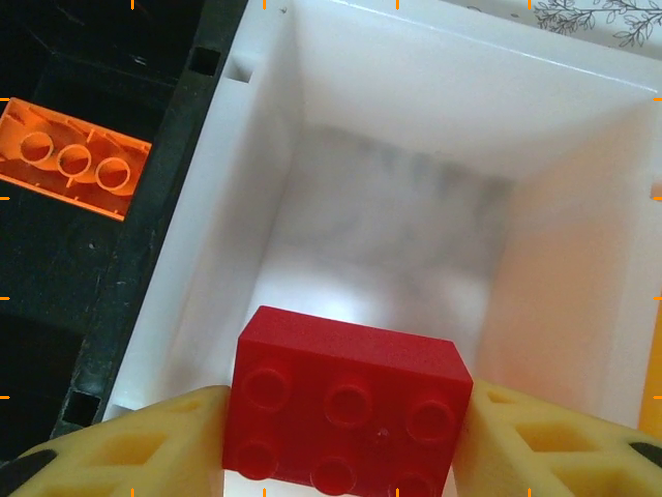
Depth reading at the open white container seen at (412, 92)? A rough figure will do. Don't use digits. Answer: Fourteen centimetres.
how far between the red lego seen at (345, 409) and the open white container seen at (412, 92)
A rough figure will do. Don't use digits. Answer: Eleven centimetres.
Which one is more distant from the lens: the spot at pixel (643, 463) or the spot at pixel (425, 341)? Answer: The spot at pixel (425, 341).
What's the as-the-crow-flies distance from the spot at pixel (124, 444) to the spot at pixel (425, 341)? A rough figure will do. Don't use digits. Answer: Six centimetres.
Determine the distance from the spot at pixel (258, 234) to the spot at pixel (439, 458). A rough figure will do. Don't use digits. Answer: Ten centimetres.
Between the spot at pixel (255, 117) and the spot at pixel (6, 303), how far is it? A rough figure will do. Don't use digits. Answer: Fourteen centimetres.
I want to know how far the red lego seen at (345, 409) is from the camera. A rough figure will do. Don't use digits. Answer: Eight centimetres.
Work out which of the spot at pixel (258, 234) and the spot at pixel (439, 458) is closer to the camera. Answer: The spot at pixel (439, 458).
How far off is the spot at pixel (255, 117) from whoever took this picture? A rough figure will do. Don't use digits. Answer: Eleven centimetres.
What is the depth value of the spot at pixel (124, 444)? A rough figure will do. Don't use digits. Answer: Seven centimetres.
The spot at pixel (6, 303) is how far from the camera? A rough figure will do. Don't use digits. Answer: Seventeen centimetres.
